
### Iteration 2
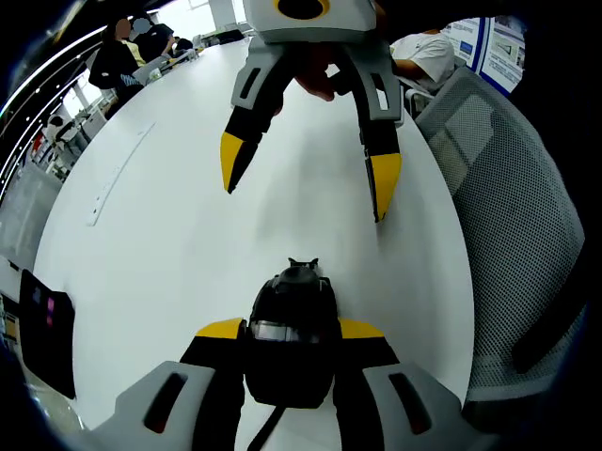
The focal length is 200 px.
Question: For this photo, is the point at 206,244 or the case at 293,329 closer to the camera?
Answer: The case at 293,329

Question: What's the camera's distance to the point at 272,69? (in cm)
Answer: 10.7 cm

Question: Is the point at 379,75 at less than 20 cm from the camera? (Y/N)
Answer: Y

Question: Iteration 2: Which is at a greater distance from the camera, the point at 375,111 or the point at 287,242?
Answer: The point at 287,242


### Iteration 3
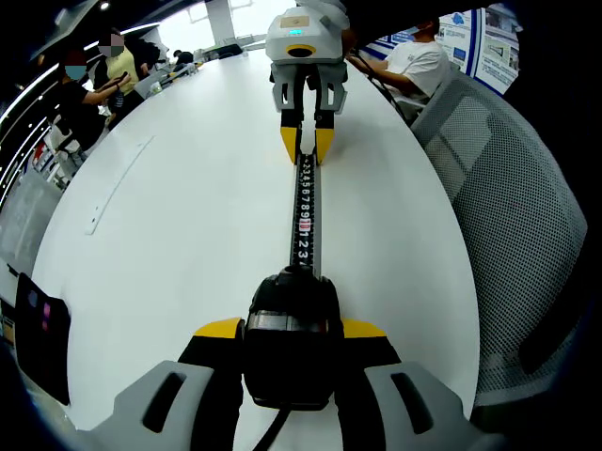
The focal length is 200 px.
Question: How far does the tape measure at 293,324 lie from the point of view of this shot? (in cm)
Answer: 7.5 cm

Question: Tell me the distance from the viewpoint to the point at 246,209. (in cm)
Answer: 21.6 cm

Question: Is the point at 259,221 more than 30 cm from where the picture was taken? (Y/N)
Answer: N


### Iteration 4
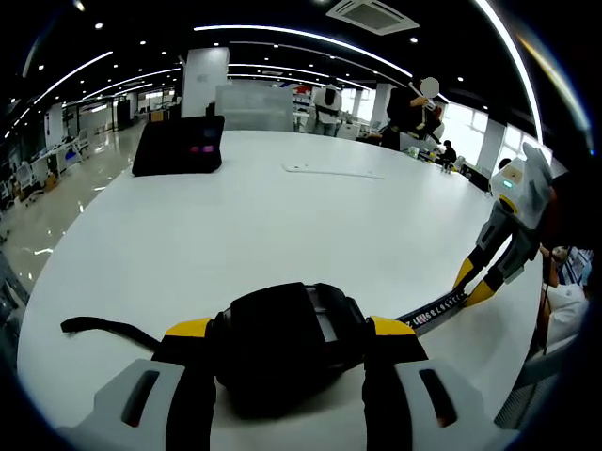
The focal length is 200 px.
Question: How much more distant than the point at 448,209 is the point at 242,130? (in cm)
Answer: 50.1 cm

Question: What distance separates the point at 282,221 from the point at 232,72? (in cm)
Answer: 704.3 cm

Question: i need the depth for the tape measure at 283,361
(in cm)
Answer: 6.8 cm

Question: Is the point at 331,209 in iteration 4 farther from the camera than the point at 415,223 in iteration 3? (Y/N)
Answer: Y

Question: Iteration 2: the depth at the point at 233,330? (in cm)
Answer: 8.8 cm

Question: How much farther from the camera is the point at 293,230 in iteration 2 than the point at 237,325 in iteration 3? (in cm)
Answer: 10.0 cm

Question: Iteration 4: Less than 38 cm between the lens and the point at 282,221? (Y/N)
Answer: Y

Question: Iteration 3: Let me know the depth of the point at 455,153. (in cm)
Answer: 21.5 cm

